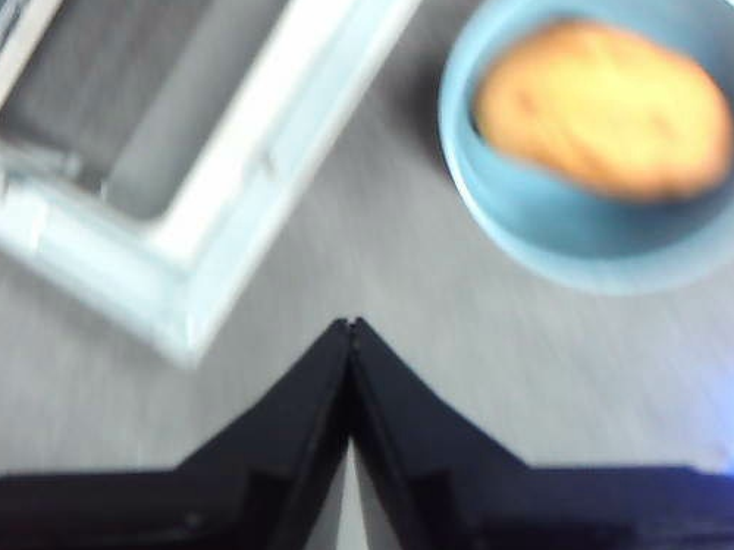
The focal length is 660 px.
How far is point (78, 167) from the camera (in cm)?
32.6
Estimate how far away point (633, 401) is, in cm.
29.9
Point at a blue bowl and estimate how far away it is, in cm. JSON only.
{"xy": [587, 241], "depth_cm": 26.7}
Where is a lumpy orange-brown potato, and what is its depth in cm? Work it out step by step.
Pixel: (590, 101)
Edge pixels: (495, 61), (731, 161)
Size in the image = sqrt((731 - 495)^2 + (161 - 61)^2) = 256 px
Actual size ≈ 9.5 cm
Distance from the camera = focal length * actual size / size in the image = 660 * 9.5 / 256 = 24.5 cm
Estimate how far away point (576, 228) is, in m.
0.28
